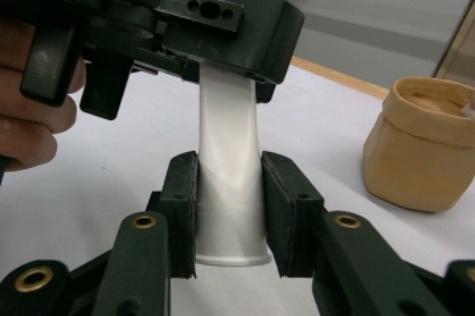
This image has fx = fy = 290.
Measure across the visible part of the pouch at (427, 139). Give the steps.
Actual size ~ 10.9 cm
Opposite edges: (401, 207), (450, 81)
Size in pixels = sqrt((450 - 401)**2 + (207 - 81)**2) = 135 px
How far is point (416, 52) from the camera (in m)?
1.16
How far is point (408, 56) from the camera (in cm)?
118.1
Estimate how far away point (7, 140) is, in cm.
12.0
